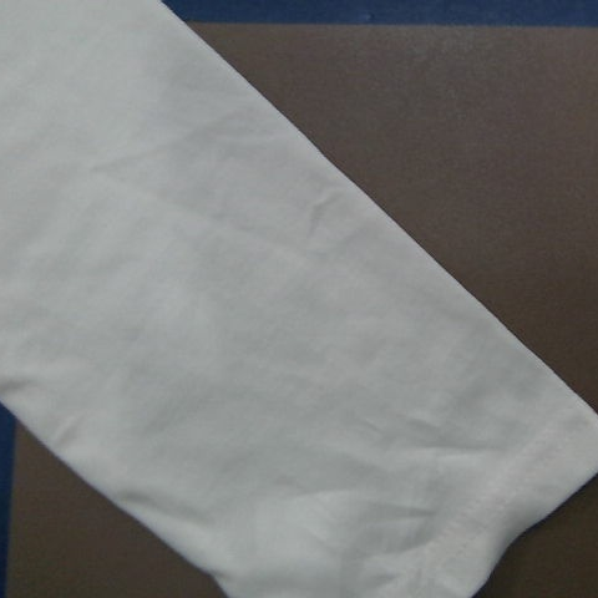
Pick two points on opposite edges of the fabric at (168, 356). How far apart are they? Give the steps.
Physical size ≈ 12.7 cm
Endpoints: (68, 463), (341, 174)
Apparent size = √((341 - 68)² + (463 - 174)²) = 398 px
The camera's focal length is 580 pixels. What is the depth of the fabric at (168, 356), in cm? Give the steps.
Depth = focal length · physical size / apparent size = 580 · 12.7 / 398 = 18.5 cm
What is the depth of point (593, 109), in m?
0.183
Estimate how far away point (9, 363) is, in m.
0.185
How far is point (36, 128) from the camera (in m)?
0.189
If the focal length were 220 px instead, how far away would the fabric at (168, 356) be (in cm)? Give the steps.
Depth = focal length · physical size / apparent size = 220 · 12.7 / 398 = 7.0 cm
